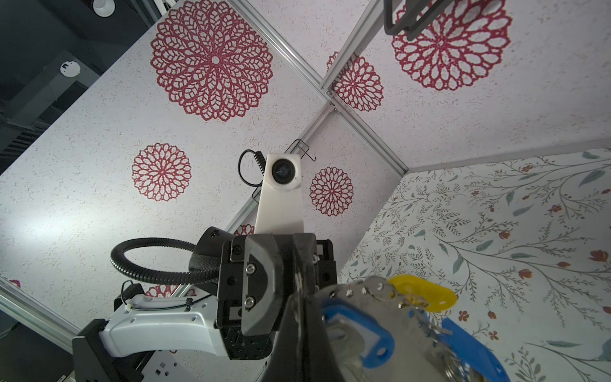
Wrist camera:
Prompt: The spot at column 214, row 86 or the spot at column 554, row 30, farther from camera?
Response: The farther one is the spot at column 214, row 86.

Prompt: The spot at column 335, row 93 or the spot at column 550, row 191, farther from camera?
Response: The farther one is the spot at column 335, row 93.

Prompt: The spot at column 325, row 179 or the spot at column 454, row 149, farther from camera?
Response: The farther one is the spot at column 325, row 179.

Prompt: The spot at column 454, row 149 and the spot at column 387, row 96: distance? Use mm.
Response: ~233 mm

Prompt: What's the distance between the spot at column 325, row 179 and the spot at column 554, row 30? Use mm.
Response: About 582 mm apart.

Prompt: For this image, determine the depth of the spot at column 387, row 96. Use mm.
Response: 618 mm, roughly.

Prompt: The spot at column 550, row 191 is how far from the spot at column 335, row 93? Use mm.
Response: ~599 mm

